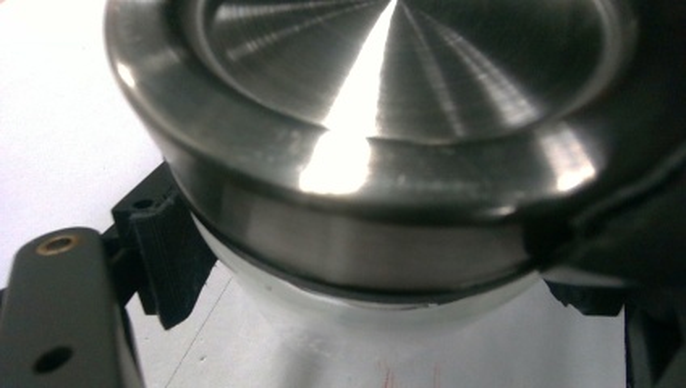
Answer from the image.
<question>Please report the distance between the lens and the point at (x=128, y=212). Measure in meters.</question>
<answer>The point at (x=128, y=212) sits about 0.074 meters away.</answer>
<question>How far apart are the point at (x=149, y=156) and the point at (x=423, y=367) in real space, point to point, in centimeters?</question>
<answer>Around 20.4 centimeters.</answer>
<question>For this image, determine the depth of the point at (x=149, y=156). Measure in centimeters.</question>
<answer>22.5 centimeters.</answer>
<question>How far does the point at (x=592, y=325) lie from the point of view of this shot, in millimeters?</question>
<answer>About 184 millimeters.</answer>
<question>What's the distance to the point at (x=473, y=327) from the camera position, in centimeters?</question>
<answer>I'd estimate 18.0 centimeters.</answer>
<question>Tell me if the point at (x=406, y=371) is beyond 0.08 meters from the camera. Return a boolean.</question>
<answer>true</answer>
